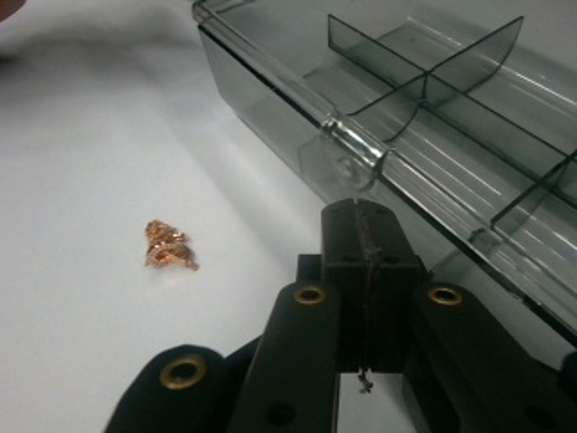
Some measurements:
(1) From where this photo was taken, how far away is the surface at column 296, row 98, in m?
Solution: 0.111
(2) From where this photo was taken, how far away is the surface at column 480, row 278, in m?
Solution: 0.076
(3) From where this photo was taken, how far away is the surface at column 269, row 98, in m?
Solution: 0.125
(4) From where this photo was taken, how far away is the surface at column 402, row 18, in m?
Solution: 0.205
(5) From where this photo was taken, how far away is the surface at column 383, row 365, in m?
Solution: 0.075
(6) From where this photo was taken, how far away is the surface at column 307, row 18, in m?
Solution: 0.170
